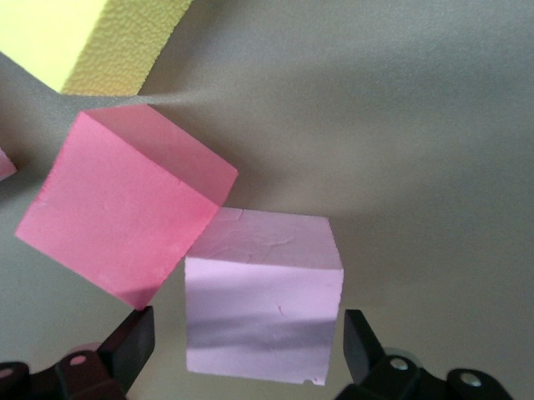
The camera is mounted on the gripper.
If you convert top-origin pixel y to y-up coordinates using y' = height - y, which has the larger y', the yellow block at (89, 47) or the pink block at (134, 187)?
the yellow block
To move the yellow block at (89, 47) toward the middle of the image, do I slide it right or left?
right
